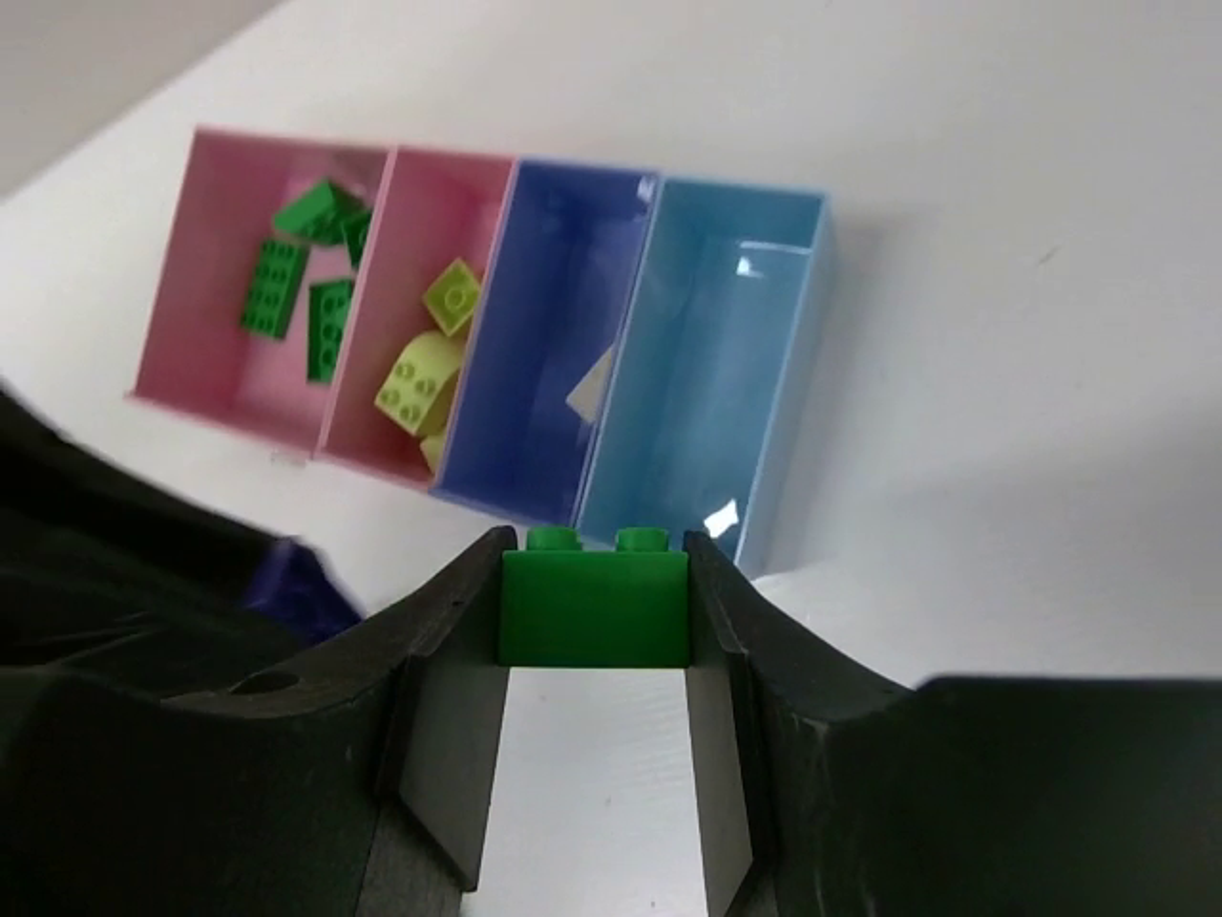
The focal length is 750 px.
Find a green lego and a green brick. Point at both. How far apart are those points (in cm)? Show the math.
Green lego: at (579, 610), depth ≈ 12.3 cm
Green brick: at (329, 297), depth ≈ 45.8 cm
Difference across the image ≈ 21.3 cm
Depth difference = 45.8 - 12.3 = 33.5 cm
Total distance = √(difference across the image² + depth difference²) = √(21.3² + 33.5²) = 39.7 cm
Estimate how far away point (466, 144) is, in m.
0.453
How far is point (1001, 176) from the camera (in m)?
0.346
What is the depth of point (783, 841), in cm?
6.1
